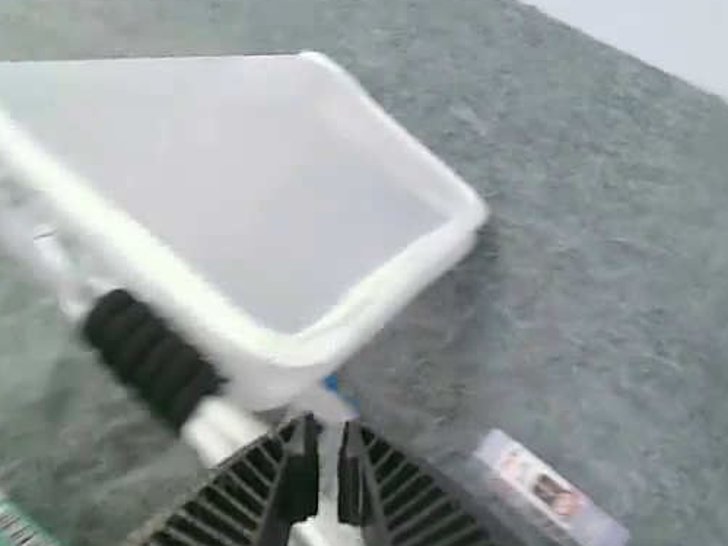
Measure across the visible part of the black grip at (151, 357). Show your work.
Physical size: about 4.1 cm
Opposite edges: (96, 302), (199, 405)
Size in the image = sqrt((199 - 96)^2 + (405 - 302)^2) = 146 px
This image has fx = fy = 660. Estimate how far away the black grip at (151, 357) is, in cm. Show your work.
Distance = focal length * physical size / size in the image = 660 * 4.1 / 146 = 18.5 cm
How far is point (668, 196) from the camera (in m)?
0.408
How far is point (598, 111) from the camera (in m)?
0.453
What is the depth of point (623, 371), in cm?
29.3
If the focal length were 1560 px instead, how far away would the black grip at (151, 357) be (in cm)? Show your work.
Distance = focal length * physical size / size in the image = 1560 * 4.1 / 146 = 43.8 cm
